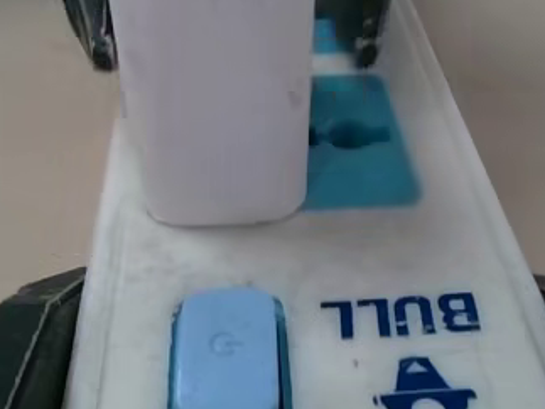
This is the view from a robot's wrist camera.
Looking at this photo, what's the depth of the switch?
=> The camera is 7.0 cm from the switch.
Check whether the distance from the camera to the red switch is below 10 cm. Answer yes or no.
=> This photo doesn't show any red switch.
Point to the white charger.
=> column 208, row 24
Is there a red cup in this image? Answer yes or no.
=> no
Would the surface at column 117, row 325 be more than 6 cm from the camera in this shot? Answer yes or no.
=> yes
